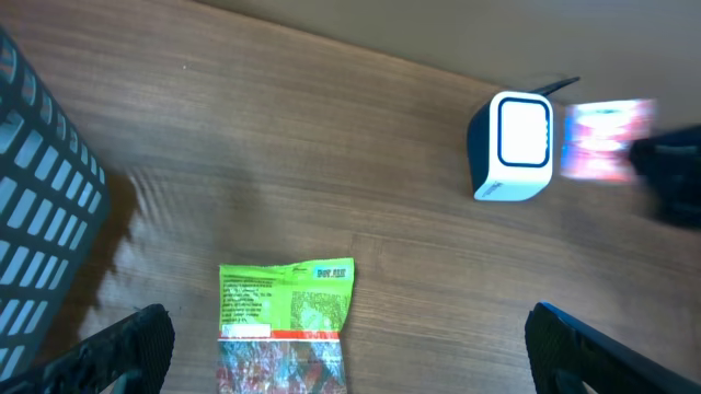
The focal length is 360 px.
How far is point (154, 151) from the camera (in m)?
0.417
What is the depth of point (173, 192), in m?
0.405
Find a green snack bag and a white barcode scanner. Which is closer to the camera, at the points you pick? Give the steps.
Green snack bag: at (286, 301), depth ≈ 36.2 cm
White barcode scanner: at (509, 130), depth ≈ 42.8 cm
Comparison: 36.2 < 42.8
Closer to the camera: green snack bag
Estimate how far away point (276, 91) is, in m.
0.476
